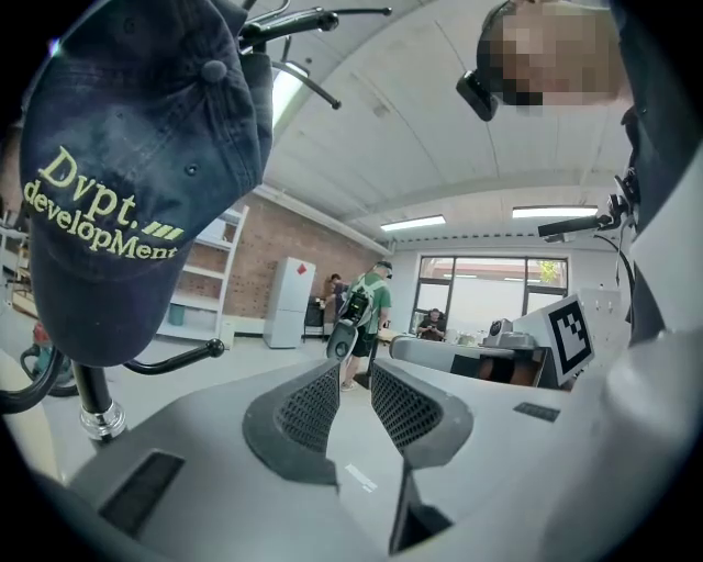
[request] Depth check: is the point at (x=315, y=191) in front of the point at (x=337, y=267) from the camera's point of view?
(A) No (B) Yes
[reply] B
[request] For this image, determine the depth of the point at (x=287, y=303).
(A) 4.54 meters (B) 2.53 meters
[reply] B
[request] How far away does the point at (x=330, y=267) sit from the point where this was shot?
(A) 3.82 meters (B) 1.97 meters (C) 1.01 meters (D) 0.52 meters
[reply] A
